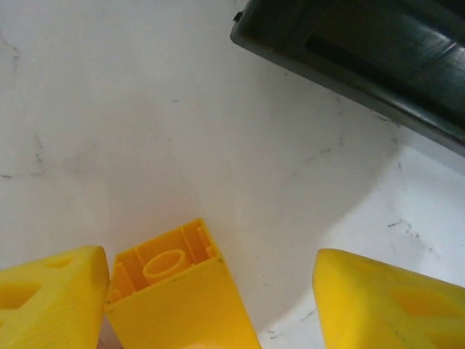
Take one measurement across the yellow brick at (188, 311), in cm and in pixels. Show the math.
Real size ≈ 3.1 cm
Edges: (121, 342), (238, 290)
Size in the image = sqrt((238 - 121)^2 + (342 - 290)^2) = 128 px
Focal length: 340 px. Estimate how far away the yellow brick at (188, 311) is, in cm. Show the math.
Distance from the camera = focal length * real size / size in the image = 340 * 3.1 / 128 = 8.2 cm
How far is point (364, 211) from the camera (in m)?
0.12
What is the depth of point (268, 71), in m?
0.11
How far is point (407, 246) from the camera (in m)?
0.13
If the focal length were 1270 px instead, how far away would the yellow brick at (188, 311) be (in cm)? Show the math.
Distance from the camera = focal length * real size / size in the image = 1270 * 3.1 / 128 = 30.8 cm
